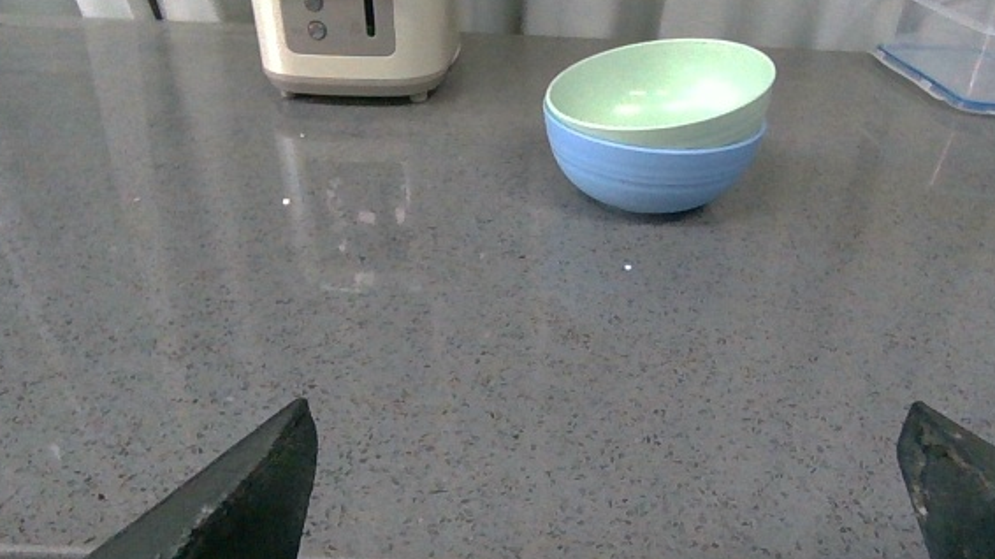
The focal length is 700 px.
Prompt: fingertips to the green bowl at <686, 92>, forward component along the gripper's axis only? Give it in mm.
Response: Approx. 396 mm.

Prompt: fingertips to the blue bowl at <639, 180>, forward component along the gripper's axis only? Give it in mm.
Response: Approx. 289 mm.

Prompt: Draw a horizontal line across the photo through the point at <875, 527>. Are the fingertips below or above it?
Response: Above.

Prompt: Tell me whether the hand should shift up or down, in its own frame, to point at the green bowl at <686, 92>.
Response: Down.

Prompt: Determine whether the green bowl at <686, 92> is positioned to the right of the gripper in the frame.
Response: Yes.

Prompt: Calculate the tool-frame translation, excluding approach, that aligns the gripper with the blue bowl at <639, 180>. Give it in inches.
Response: 1.9 in right, 3.1 in down.

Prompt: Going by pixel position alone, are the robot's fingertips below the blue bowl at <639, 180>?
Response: Yes.

